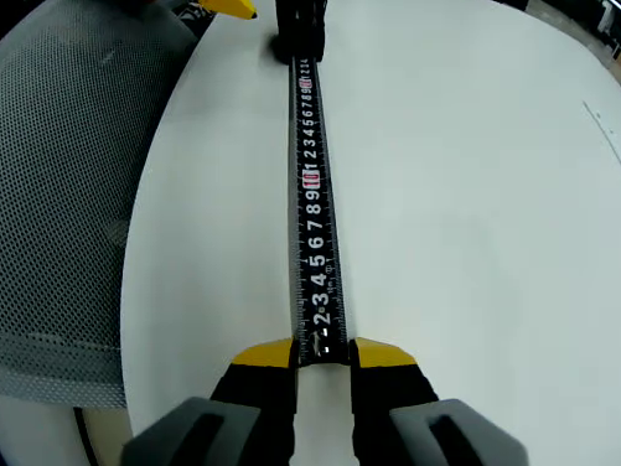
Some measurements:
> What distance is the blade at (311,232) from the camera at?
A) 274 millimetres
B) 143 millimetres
B
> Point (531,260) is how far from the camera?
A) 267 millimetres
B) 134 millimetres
B
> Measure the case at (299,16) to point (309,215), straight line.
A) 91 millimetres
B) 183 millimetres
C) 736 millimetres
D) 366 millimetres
B
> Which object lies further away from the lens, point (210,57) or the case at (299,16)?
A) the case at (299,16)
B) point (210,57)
B
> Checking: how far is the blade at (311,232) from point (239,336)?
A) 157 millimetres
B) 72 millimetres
B
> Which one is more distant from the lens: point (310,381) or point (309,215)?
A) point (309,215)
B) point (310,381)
A
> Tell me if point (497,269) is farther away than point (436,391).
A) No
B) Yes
B
